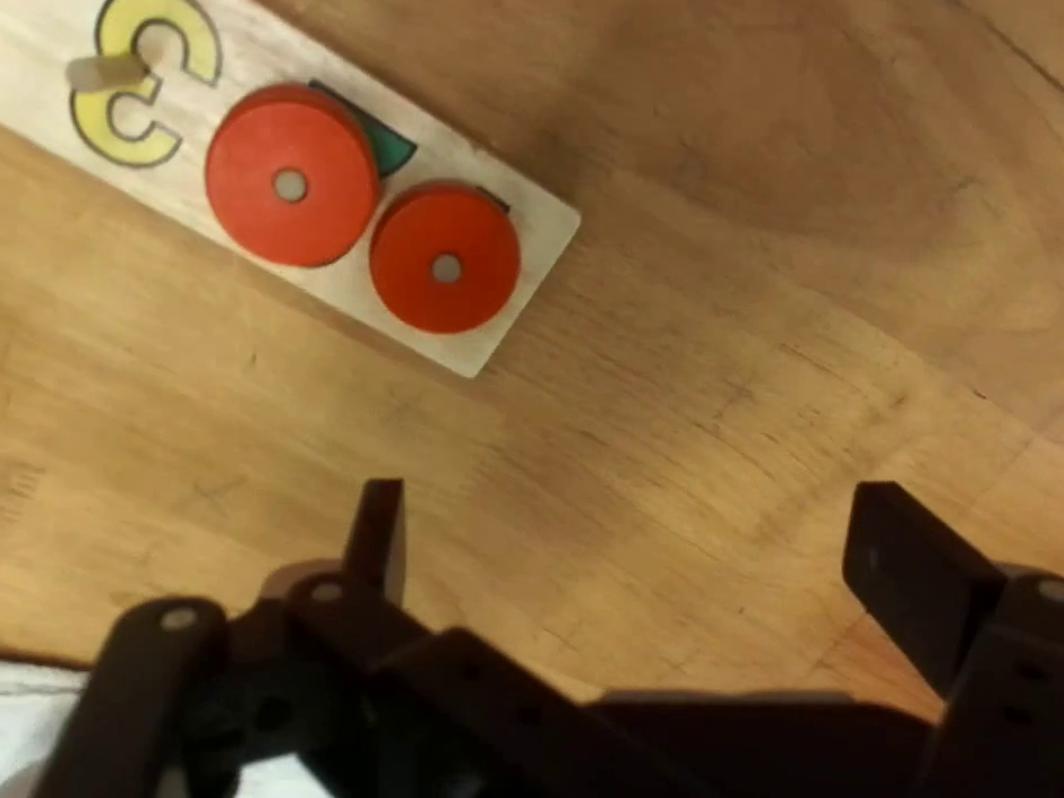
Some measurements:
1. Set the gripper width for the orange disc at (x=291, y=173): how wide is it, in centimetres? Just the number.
3.7
